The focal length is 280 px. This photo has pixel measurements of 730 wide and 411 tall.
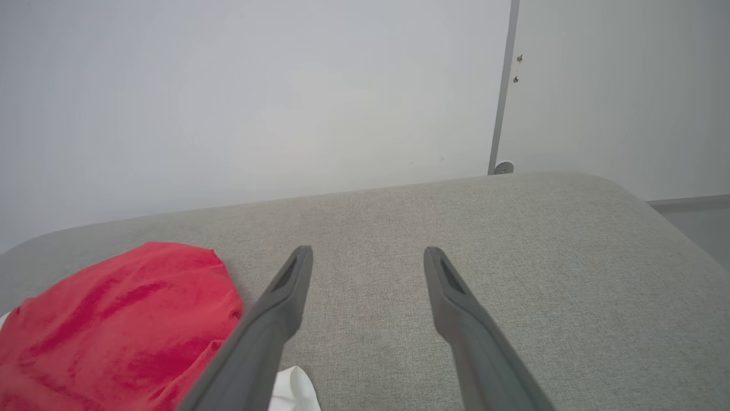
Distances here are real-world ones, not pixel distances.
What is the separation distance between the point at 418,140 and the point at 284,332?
1.753 ft

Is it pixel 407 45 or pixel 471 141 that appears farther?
pixel 471 141

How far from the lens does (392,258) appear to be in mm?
309

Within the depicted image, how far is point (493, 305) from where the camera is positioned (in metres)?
0.25

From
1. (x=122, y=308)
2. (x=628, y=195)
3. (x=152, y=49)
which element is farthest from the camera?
(x=152, y=49)

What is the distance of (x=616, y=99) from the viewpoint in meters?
0.58

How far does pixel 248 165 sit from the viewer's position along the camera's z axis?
59.5 cm

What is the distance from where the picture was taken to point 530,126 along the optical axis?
2.015 ft

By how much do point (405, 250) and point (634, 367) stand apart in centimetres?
20.5

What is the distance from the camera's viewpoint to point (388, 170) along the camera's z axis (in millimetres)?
608

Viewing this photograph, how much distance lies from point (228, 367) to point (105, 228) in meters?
0.60

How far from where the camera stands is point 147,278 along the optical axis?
0.27 m

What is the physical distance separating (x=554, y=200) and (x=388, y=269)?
0.24 meters

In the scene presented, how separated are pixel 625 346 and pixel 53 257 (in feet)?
2.46

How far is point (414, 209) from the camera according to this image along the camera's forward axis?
38.0 centimetres

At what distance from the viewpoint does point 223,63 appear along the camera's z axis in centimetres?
48.2

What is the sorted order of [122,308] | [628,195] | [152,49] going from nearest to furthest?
1. [122,308]
2. [628,195]
3. [152,49]

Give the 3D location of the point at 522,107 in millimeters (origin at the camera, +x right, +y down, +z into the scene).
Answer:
(331, -204, 590)

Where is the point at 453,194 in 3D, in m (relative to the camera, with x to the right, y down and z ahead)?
(0.125, -0.014, 0.400)

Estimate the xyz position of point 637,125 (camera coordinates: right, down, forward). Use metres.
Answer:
(0.610, -0.176, 0.615)

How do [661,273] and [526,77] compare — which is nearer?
[661,273]

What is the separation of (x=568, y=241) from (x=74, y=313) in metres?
0.50

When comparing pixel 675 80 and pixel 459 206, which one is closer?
pixel 459 206
